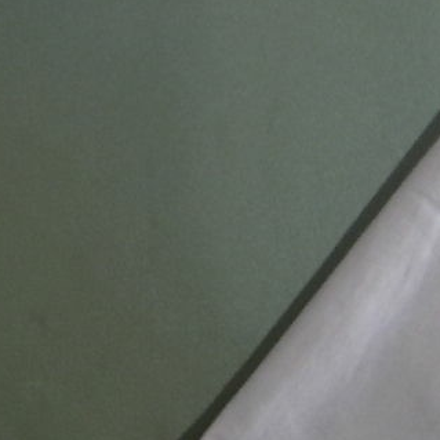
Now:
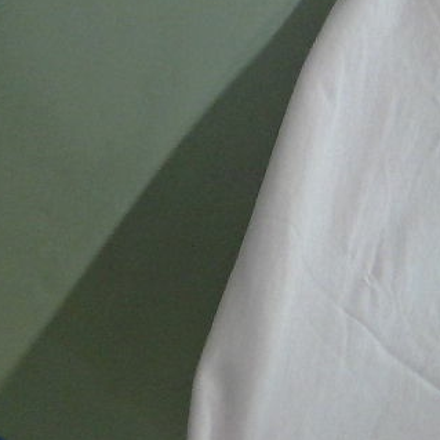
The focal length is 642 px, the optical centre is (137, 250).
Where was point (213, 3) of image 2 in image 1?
[332, 17]
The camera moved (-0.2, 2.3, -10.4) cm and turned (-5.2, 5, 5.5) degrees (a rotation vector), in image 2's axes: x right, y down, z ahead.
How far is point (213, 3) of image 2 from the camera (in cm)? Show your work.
In image 1: (332, 17)
Lens distortion: small
Without the rotation = (332, 17) rotated by (5.2, -5, -5.5) degrees = (252, -61)
Disparity in y = -61 - 3 = -64 px
Pixels from centre = -61 - 250 = -311 px
Depth = (focal length * move down - pixels from centre * move ahead) / disparity = (642 * 2.3 - (-311) * (-10.4)) / (-64) = (1476.6 - 3234.4) / (-64) = -1757.8 / (-64) = 27.5 cm
